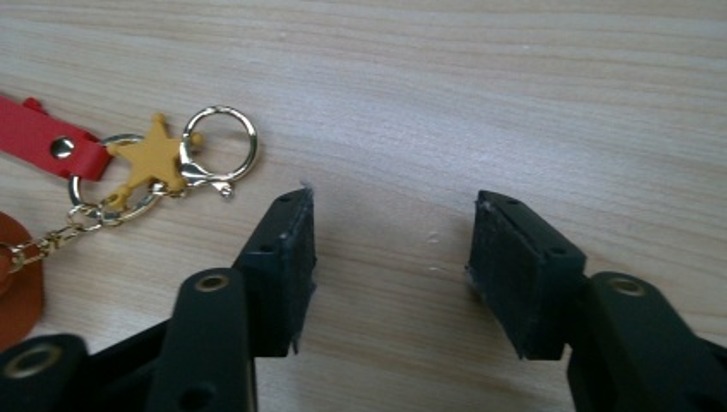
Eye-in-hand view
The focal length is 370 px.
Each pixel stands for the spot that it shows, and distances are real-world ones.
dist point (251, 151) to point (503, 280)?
8.3 cm
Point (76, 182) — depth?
11.8 cm
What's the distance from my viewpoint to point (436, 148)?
11.8 cm
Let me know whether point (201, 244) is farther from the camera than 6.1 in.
nope
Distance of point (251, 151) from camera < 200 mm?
yep
